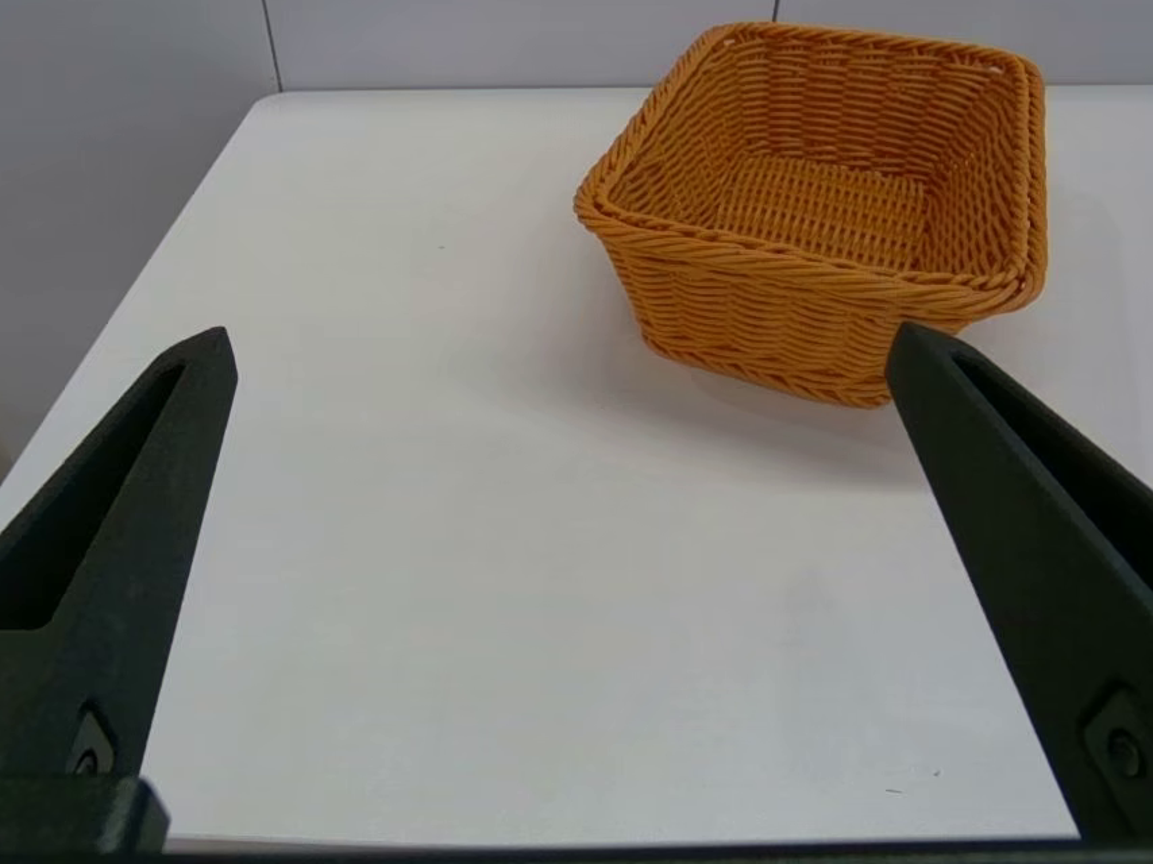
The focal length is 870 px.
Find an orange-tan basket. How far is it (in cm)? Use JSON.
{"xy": [821, 208], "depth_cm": 54.1}
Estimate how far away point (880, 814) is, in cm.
27.0
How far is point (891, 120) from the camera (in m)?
0.542
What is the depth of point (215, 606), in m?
0.334
